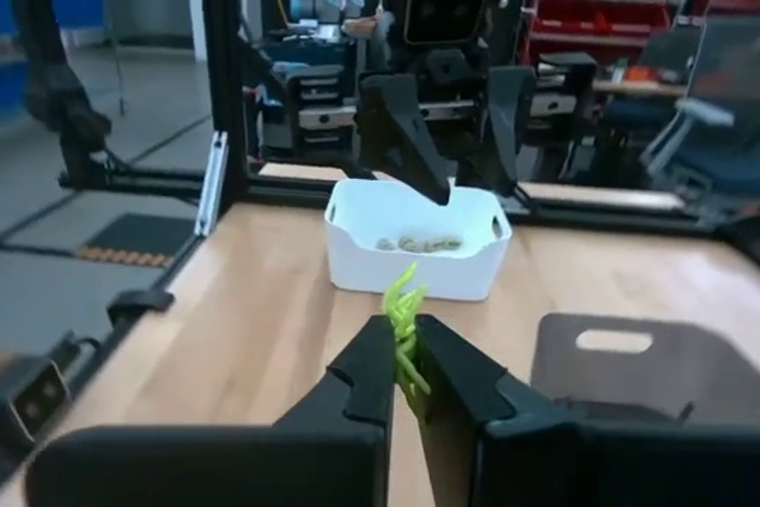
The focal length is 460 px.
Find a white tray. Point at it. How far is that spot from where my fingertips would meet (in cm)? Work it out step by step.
Where the fingertips would meet: pixel (395, 335), depth ≈ 10.9 cm
White tray: pixel (376, 210), depth ≈ 59.0 cm
Ahead = object depth - fingertip depth = 59.0 - 10.9 = 48.1 cm
Right of the fingertips ≈ 2.2 cm
Down from the fingertips ≈ -7.8 cm
Distance = sqrt(ahead^2 + right^2 + down^2) = sqrt(48.1^2 + 2.2^2 + (-7.8)^2) = 48.8 cm
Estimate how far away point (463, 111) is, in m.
0.28
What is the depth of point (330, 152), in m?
0.30
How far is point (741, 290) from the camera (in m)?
0.54
